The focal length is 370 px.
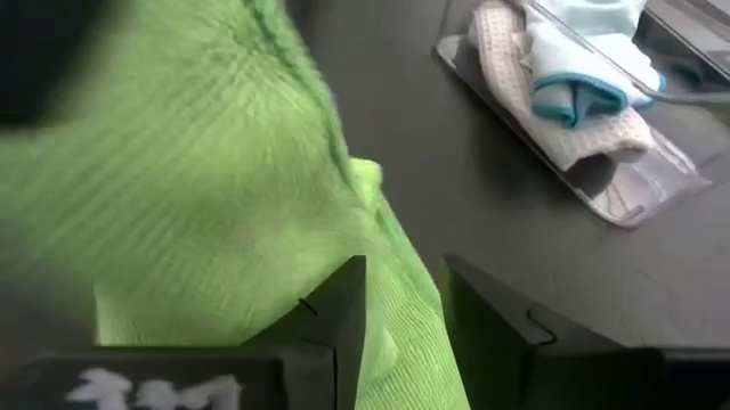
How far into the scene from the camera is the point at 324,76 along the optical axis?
0.945ft

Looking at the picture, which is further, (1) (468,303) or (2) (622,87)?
(2) (622,87)

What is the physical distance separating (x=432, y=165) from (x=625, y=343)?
0.157 m

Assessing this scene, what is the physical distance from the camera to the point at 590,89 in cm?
24.8

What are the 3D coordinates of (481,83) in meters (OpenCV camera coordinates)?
(0.100, -0.107, 0.322)

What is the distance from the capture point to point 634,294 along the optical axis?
9.24 inches

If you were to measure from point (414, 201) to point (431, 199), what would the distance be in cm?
1.2

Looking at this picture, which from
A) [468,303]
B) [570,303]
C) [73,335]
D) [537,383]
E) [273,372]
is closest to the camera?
[273,372]

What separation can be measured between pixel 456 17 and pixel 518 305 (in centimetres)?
40.3

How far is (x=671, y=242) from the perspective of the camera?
0.272 m

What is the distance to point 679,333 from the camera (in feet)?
0.738

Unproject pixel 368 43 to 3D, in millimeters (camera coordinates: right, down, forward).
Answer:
(1, -145, 330)

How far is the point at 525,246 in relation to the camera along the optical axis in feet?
0.777

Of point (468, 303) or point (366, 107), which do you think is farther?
point (366, 107)

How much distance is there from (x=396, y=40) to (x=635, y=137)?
0.212 meters

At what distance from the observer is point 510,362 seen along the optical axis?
0.064 metres

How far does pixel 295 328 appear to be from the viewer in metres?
0.063
